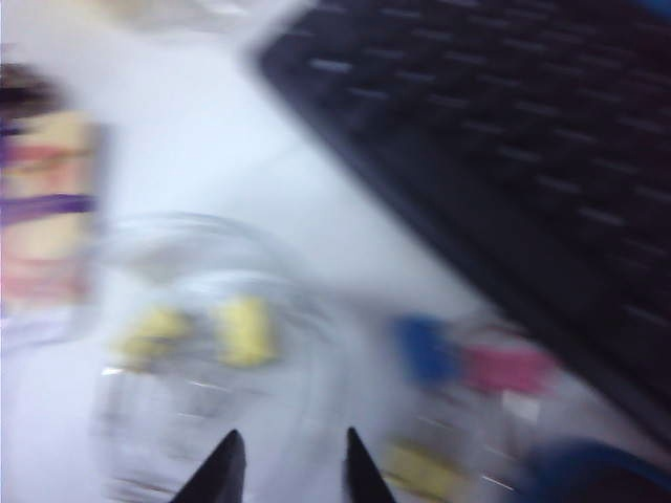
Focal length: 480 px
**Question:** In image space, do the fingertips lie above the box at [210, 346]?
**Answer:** No.

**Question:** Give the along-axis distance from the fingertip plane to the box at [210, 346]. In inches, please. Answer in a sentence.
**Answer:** Along the gripper's pointing direction, the box at [210, 346] lies ahead of the fingertips by 3.2 inches.

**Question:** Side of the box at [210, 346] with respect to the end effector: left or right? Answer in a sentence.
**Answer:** To grasp the box at [210, 346], the jaws have to slide left.

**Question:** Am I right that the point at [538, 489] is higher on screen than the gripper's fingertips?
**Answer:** No.

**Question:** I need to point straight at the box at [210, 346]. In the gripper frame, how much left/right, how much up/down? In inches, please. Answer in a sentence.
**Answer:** In the end effector's frame, pointing the fingers straight at the box at [210, 346] calls for a shift of 1.8 inches left and 2.0 inches down.

